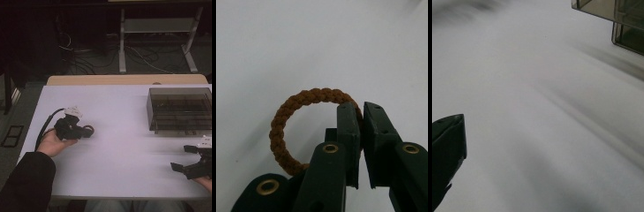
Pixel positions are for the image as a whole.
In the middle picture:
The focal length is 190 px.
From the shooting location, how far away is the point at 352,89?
0.179 meters

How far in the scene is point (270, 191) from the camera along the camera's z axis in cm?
5.6

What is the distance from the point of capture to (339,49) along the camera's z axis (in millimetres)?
198

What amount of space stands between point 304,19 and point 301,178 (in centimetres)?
18.5

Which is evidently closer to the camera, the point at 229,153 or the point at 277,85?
the point at 229,153

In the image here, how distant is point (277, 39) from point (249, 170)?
124mm

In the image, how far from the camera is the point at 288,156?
0.092 m

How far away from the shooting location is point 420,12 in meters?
0.235

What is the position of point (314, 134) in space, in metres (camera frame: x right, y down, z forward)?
(-0.006, 0.023, 0.158)

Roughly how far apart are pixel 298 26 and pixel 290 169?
16.1 cm

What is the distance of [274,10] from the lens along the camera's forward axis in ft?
0.693

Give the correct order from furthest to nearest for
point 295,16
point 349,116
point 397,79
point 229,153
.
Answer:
1. point 295,16
2. point 397,79
3. point 229,153
4. point 349,116

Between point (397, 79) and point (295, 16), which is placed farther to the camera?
point (295, 16)

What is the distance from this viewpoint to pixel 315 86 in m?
0.177

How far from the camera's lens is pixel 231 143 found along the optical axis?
0.151 m

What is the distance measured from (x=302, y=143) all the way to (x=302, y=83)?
55 mm

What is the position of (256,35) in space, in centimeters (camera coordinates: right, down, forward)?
(-6.4, -6.9, 19.5)
